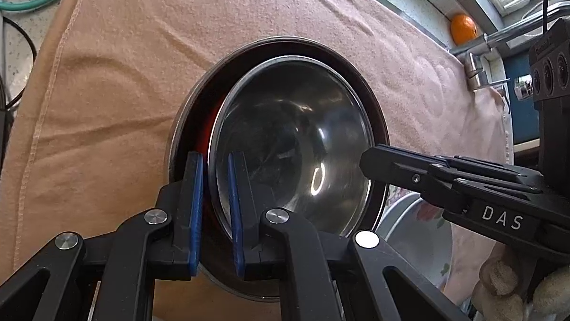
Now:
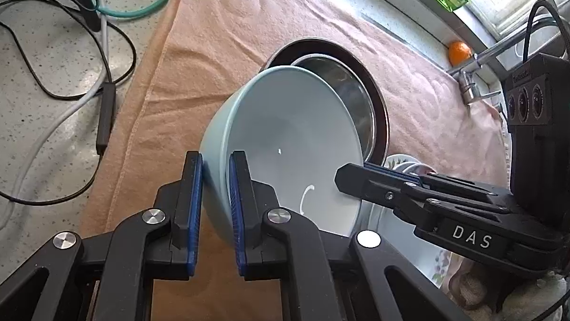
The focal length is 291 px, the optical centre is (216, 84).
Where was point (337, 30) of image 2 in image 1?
[321, 4]
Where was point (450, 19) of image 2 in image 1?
out of view
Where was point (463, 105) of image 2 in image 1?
[468, 92]
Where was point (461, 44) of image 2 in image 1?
[465, 18]
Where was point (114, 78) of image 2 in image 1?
[7, 100]
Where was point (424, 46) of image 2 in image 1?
[425, 19]
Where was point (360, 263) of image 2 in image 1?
on the gripper
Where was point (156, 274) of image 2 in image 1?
on the gripper
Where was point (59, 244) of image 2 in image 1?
on the gripper
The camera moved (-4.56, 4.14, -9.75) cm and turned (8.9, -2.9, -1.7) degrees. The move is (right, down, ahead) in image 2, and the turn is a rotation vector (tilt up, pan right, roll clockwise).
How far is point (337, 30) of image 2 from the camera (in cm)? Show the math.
In image 1: (321, 4)
Lens distortion: too large to triangulate
Depth ≈ 38.2 cm
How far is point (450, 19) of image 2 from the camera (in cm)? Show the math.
In image 1: out of view, so can't triangulate
Depth ≈ 51.8 cm
